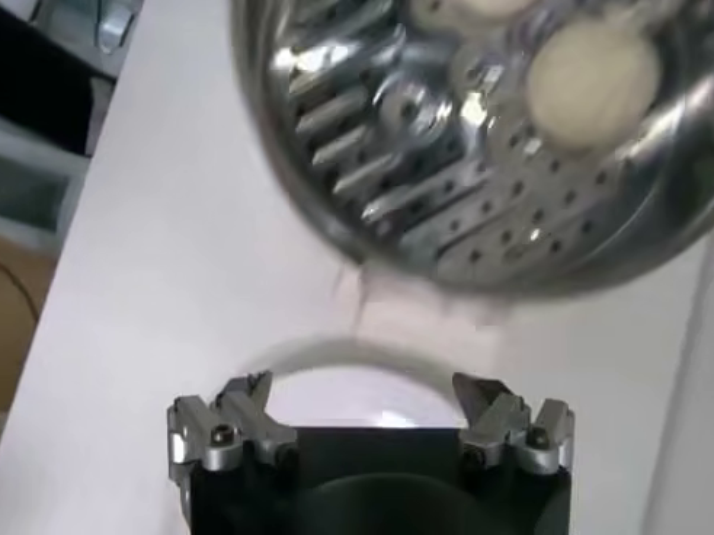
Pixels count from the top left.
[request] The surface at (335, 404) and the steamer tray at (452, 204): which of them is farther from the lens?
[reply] the surface at (335, 404)
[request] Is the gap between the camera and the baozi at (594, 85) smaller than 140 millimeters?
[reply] no
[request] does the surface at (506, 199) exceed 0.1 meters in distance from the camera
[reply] yes
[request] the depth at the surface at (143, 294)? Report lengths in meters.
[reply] about 0.44 meters
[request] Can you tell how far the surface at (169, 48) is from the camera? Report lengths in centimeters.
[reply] about 47 centimeters
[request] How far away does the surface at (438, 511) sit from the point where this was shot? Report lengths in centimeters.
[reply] about 13 centimeters
